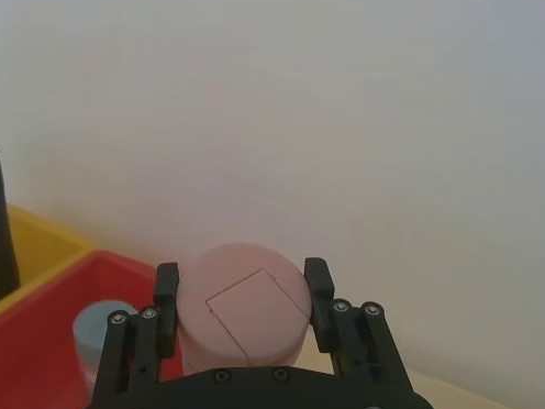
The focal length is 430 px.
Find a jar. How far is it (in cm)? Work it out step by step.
Pixel: (238, 311)
Endpoints: (179, 311), (310, 300)
Size in the image = √((310 - 179)² + (311 - 300)²) = 131 px
Physical size ≈ 4.7 cm
Distance = focal length · physical size / size in the image = 430 · 4.7 / 131 = 15.4 cm
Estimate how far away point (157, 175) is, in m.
0.42
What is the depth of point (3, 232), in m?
0.40
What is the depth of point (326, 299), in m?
0.16
